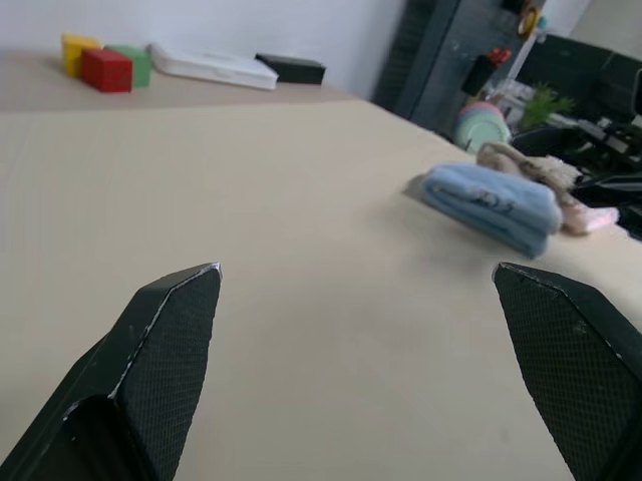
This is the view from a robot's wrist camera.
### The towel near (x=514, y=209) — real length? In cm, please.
15

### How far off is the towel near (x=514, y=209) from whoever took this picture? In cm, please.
44

